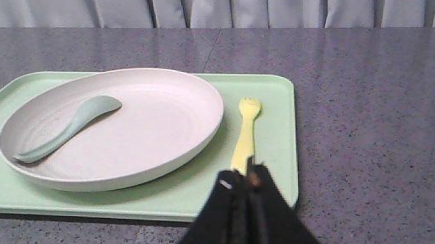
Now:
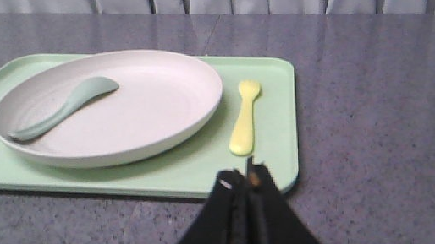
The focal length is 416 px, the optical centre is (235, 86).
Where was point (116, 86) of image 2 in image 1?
[119, 105]
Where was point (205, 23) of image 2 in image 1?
[206, 37]
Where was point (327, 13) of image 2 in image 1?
[327, 26]
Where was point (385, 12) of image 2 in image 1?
[383, 26]
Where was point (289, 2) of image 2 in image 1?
[289, 15]
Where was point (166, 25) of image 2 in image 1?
[167, 39]
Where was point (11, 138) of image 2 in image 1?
[16, 161]
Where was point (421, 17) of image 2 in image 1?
[420, 31]
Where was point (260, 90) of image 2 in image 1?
[260, 109]
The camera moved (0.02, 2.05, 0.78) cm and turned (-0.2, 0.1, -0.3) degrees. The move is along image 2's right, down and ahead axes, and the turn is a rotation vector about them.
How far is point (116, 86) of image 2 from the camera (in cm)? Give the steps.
In image 1: (119, 105)
Lens distortion: small
Corrected for the turn = (119, 105) rotated by (0.2, -0.1, 0.3) degrees = (118, 103)
Shift in y = 103 - 86 = 17 px
Pixels from centre = 103 - 86 = 17 px
Depth = (focal length · move down - pixels from centre · move ahead) / shift = (416 · 2.05 - 17 · 0.78) / 17 = (852.8 - 13.26) / 17 = 839.54 / 17 = 49.4 cm
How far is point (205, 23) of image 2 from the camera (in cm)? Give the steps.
In image 1: (206, 37)
Lens distortion: small
Corrected for the turn = (206, 37) rotated by (0.2, -0.1, 0.3) degrees = (206, 35)
Shift in y = 35 - 23 = 12 px
Pixels from centre = 35 - 86 = -51 px
Depth = (focal length · move down - pixels from centre · move ahead) / shift = (416 · 2.05 - (-51) · 0.78) / 12 = (852.8 - (-39.78)) / 12 = 892.58 / 12 = 74.4 cm
